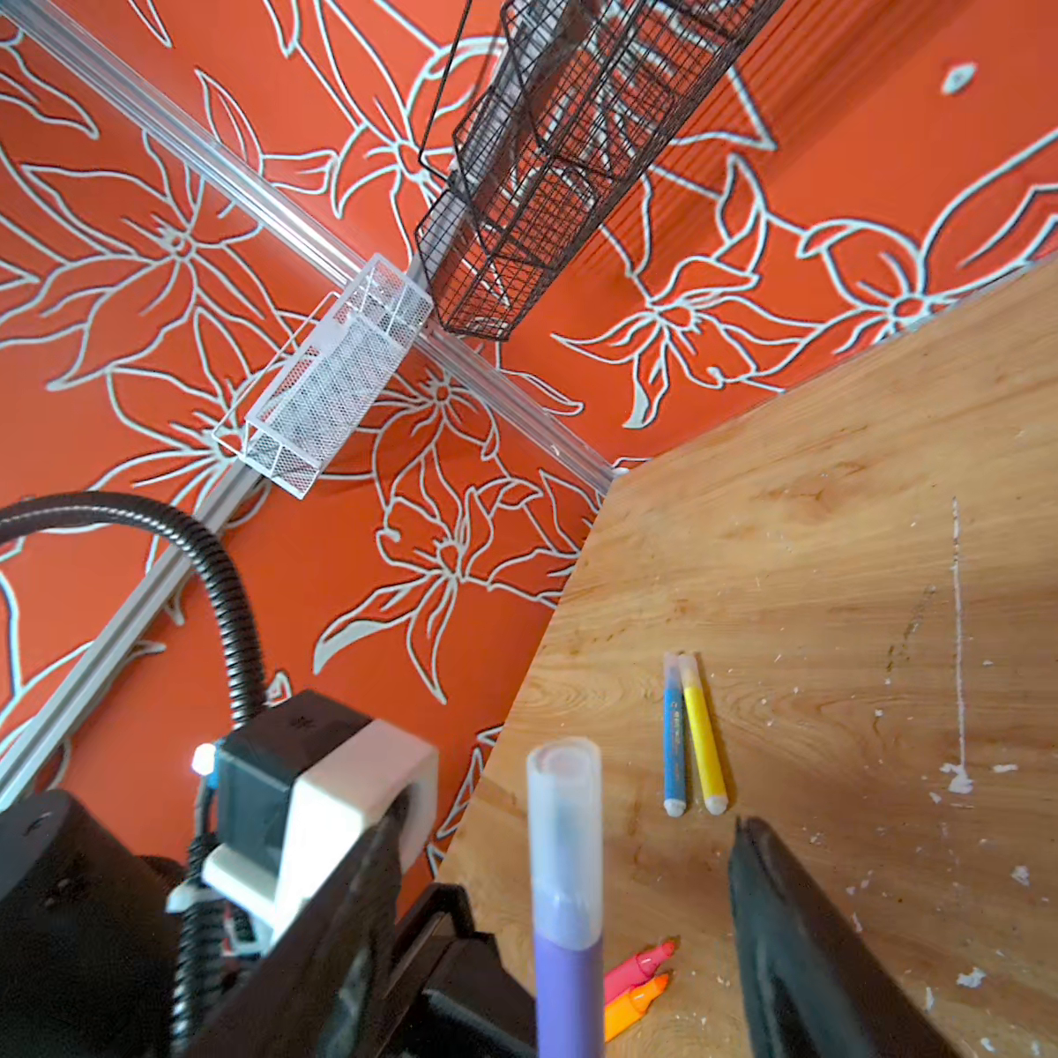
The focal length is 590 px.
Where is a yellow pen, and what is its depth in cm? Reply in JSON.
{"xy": [711, 780], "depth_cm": 40.5}
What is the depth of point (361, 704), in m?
0.730
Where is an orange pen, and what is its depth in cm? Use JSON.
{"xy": [623, 1011], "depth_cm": 36.2}
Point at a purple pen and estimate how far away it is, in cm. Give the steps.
Pixel: (564, 765)
Endpoints: (532, 899), (602, 897)
Span in the image = sqrt((602 - 532)^2 + (899 - 897)^2) = 70 px
Physical span ≈ 1.4 cm
Distance = focal length * physical span / span in the image = 590 * 1.4 / 70 = 11.8 cm
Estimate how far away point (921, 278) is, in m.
0.516
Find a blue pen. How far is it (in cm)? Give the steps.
Pixel: (670, 663)
Endpoints: (673, 653), (676, 816)
Span in the image = sqrt((676 - 673)^2 + (816 - 653)^2) = 163 px
Physical span ≈ 13.0 cm
Distance = focal length * physical span / span in the image = 590 * 13.0 / 163 = 47.1 cm
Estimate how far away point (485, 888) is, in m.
0.582
